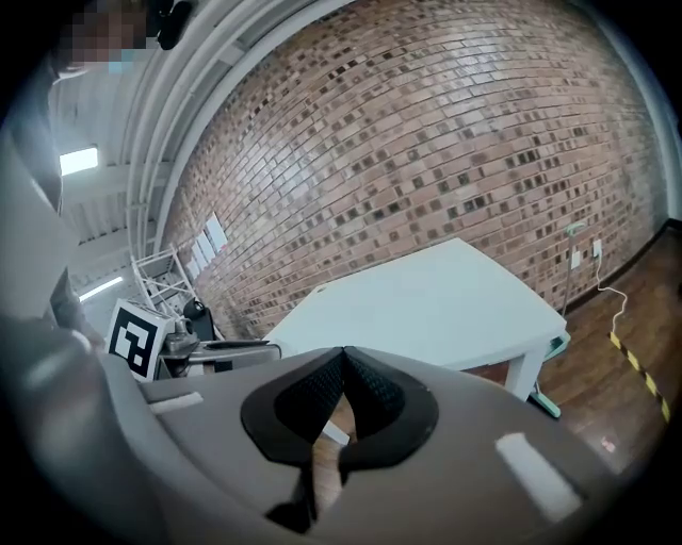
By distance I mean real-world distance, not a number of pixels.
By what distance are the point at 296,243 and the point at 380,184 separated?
55.2cm

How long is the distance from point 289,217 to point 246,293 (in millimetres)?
824

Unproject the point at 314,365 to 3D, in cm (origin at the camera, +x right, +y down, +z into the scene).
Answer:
(-1.5, 5.2, 7.7)

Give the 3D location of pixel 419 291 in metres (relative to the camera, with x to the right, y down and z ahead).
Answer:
(0.206, 0.062, 0.415)

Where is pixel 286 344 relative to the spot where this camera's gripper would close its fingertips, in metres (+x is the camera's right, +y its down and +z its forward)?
(-0.177, 0.189, 0.364)

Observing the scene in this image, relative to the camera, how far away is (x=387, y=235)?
28.78 inches

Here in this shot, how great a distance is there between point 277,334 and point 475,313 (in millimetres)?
612

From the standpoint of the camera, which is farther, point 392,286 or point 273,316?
point 273,316

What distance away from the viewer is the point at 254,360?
5.82 inches

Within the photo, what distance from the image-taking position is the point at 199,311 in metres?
1.038

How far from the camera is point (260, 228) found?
0.961 metres

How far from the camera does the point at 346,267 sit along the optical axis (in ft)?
2.817

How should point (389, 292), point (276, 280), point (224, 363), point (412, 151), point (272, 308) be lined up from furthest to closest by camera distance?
point (272, 308) > point (276, 280) > point (412, 151) > point (389, 292) > point (224, 363)

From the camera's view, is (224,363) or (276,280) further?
(276,280)

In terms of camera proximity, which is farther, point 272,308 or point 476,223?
point 272,308

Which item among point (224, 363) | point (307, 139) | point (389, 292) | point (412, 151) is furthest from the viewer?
point (307, 139)

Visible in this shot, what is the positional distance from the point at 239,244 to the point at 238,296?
537mm

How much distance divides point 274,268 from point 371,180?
806 millimetres

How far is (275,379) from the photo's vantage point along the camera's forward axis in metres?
0.061

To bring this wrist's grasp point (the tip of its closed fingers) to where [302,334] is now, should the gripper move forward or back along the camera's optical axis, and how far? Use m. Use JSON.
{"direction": "forward", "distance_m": 0.381}

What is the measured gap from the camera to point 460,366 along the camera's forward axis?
0.664 ft

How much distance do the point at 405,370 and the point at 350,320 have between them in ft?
1.278

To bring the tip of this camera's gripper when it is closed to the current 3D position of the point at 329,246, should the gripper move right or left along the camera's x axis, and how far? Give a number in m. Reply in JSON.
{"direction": "left", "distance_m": 0.068}

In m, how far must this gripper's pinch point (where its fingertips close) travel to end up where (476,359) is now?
0.248

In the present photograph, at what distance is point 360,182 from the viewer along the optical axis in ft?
2.240

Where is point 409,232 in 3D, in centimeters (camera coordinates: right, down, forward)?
(29.8, -16.4, 69.2)

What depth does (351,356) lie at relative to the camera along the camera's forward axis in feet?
0.302
